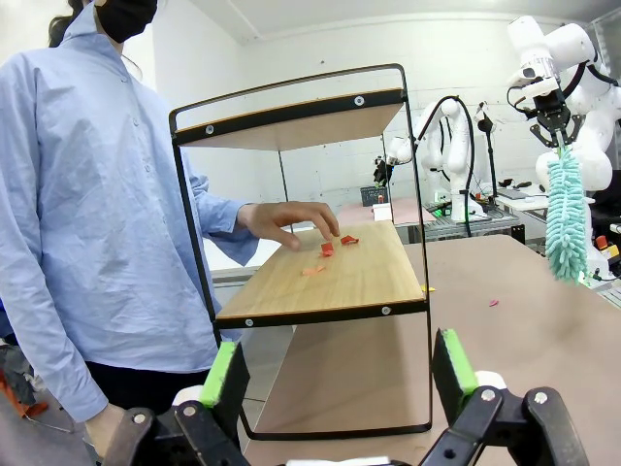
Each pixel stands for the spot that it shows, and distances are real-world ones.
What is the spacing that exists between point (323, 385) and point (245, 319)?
0.612ft

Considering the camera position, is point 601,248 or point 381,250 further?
point 601,248

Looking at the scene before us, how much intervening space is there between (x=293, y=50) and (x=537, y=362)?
3.593m

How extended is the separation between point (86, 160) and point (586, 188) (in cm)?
109.2

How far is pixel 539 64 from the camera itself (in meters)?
0.563

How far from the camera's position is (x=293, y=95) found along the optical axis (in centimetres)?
335.6

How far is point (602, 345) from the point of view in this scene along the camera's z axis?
37.0cm

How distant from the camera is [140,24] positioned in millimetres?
477

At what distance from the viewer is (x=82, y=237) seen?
0.390 m

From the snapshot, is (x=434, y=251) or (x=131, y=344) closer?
(x=131, y=344)

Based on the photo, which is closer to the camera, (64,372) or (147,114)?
(64,372)

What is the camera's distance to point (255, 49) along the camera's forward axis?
3.300m

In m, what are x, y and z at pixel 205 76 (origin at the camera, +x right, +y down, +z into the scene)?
(-0.809, -1.240, 2.419)

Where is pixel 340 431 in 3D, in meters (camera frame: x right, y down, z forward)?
(0.032, 0.213, 0.347)

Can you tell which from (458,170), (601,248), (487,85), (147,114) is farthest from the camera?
(487,85)

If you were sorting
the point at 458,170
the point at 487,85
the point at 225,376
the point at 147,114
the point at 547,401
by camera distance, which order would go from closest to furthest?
the point at 547,401 → the point at 225,376 → the point at 147,114 → the point at 458,170 → the point at 487,85

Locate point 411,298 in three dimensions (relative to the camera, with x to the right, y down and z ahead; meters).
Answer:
(0.092, 0.055, 0.307)

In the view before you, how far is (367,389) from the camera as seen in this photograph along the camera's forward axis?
426mm

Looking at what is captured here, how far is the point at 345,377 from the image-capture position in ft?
1.524

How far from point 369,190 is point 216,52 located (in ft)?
5.720

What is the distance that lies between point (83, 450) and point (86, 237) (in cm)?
160.1

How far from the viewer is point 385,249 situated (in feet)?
1.577

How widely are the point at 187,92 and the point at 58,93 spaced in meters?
2.020
